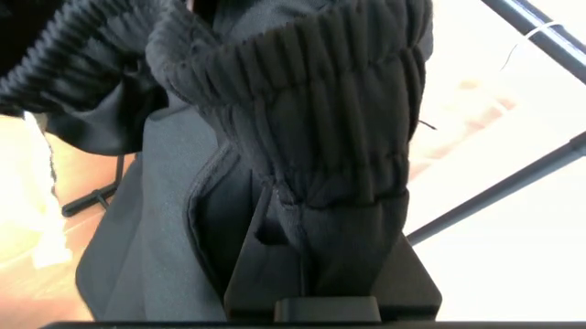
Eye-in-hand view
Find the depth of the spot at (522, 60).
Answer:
48 centimetres
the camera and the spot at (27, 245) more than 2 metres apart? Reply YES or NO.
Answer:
NO
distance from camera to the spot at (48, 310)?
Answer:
91 centimetres
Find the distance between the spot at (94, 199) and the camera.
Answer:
115 centimetres
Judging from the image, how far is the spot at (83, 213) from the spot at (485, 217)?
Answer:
131 centimetres
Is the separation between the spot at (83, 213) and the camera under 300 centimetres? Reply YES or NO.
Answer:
YES
